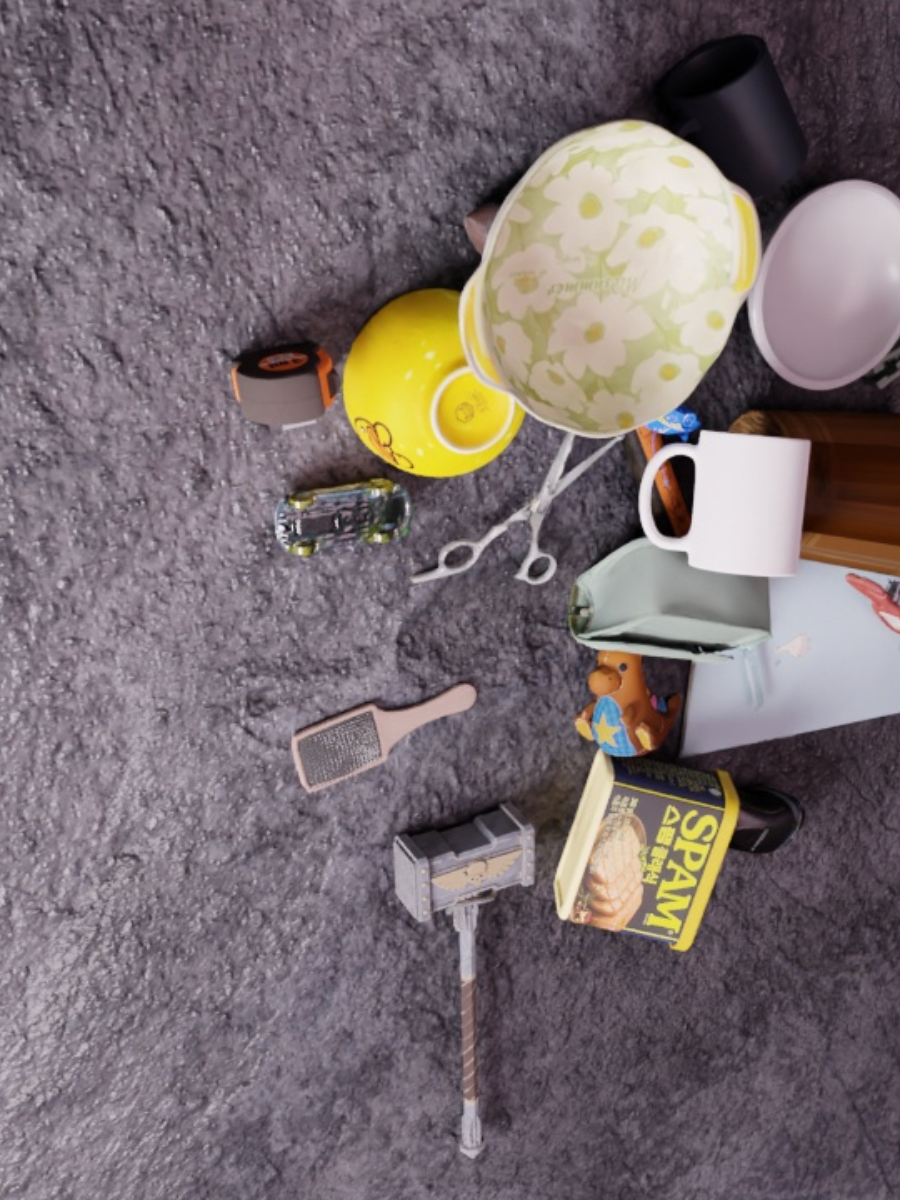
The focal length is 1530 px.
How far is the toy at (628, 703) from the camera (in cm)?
116.4
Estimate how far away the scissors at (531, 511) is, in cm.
103.3
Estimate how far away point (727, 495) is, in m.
0.99
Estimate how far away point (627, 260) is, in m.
0.91
